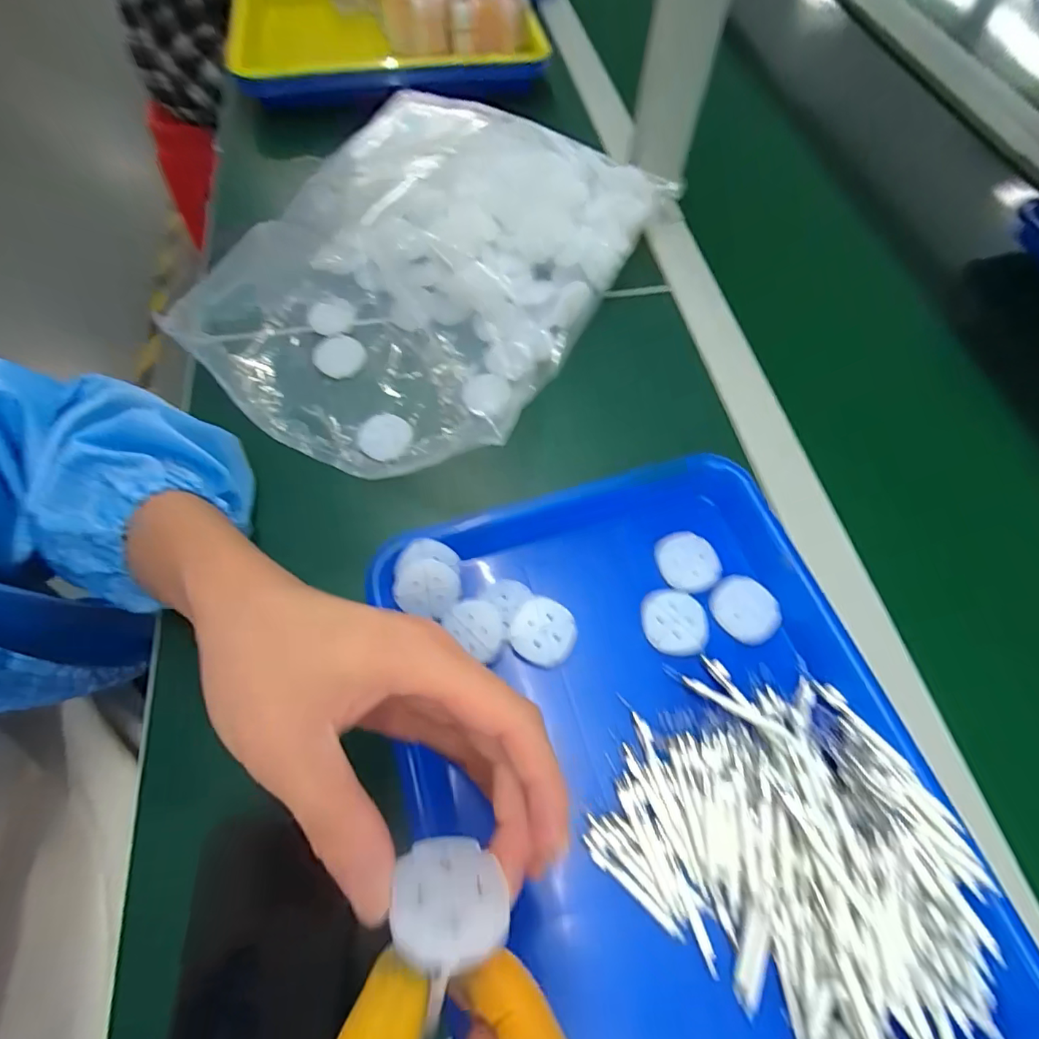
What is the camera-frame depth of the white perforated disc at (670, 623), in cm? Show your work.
Opposite edges: (641, 623), (708, 623)
True size parallel to the image plane ≈ 3.9 cm
Apparent size = 708 - 641 = 67 px
Focal length ≈ 530 px
Depth = focal length * true size / apparent size = 530 * 3.9 / 67 = 30.9 cm
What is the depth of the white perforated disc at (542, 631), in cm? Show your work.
Opposite edges: (542, 596), (542, 668)
True size parallel to the image plane ≈ 4.1 cm
Apparent size = 668 - 596 = 72 px
Depth = focal length * true size / apparent size = 530 * 4.1 / 72 = 30.2 cm
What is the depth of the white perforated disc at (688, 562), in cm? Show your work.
Opposite edges: (655, 562), (721, 562)
True size parallel to the image plane ≈ 4.0 cm
Apparent size = 721 - 655 = 66 px
Depth = focal length * true size / apparent size = 530 * 4.0 / 66 = 32.1 cm
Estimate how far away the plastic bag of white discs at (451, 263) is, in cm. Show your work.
Opposite edges: (272, 439), (573, 141)
True size parallel to the image plane ≈ 34.0 cm
Apparent size = sqrt((573 - 272)^2 + (439 - 141)^2) = 424 px
Depth = focal length * true size / apparent size = 530 * 34.0 / 424 = 42.5 cm
